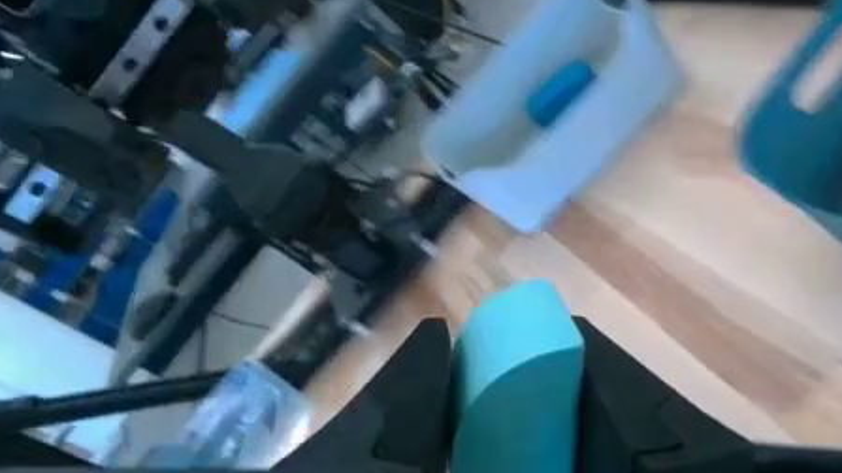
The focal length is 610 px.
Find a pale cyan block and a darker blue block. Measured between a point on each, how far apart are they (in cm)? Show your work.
Pale cyan block: at (518, 407), depth: about 8.1 cm
Darker blue block: at (560, 93), depth: about 52.9 cm
Difference across the image: about 18.3 cm
Depth difference = 52.9 - 8.1 = 44.8 cm
Straight-line distance = sqrt(difference across the image^2 + depth difference^2) = sqrt(18.3^2 + 44.8^2) = 48.4 cm
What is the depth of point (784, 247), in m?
0.322
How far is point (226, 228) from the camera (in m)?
1.040
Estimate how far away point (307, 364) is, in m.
0.628
